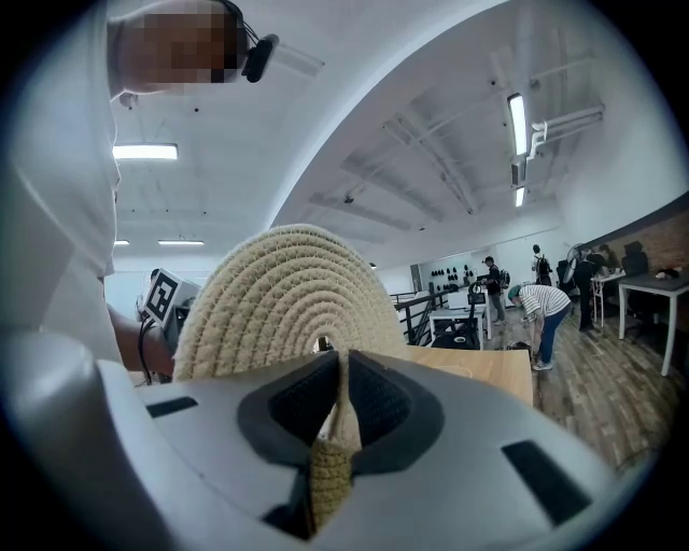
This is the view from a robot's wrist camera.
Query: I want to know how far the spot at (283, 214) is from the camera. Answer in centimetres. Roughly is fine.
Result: Maybe 167 centimetres.
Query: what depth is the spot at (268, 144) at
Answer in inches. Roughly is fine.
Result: Looks like 79 inches.
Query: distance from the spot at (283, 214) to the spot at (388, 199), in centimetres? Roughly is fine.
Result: roughly 336 centimetres
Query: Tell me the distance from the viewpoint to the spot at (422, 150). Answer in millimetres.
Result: 2228 millimetres or so.
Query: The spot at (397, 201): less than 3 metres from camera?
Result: no
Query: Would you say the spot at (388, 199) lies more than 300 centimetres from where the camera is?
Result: yes
